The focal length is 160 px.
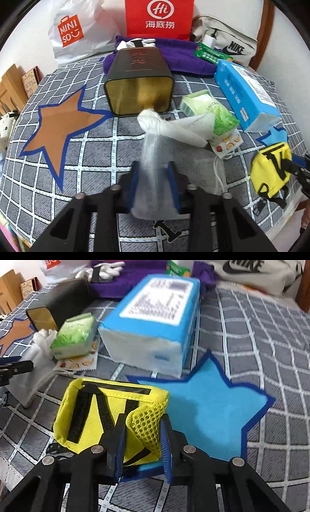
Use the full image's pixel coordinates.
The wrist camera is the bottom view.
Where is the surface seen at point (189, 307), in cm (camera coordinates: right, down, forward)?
(3.9, -8.6, 16.2)

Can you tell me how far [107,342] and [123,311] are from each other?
39 mm

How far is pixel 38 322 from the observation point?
0.22 meters

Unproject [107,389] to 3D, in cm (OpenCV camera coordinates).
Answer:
(-4.3, 0.3, 14.3)

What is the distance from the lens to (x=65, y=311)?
232mm

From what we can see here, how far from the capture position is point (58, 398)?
0.556ft

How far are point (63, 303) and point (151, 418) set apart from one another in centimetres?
25.0

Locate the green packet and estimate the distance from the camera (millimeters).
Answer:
(74,335), 189 millimeters

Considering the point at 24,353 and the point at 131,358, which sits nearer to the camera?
the point at 131,358

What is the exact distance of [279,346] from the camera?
192mm

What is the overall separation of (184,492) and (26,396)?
21.8cm

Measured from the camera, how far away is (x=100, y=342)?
218 mm

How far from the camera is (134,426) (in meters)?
0.11

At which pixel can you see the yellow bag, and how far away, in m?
(98,414), 0.133 m

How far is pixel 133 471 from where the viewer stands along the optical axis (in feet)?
0.41

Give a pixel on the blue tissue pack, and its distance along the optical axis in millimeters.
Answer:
(156, 324), 145 millimeters

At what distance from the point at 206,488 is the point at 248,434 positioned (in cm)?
10.3

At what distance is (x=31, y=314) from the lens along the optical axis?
20.9 cm

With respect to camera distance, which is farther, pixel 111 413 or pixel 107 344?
pixel 107 344

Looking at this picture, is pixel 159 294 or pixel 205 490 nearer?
pixel 205 490
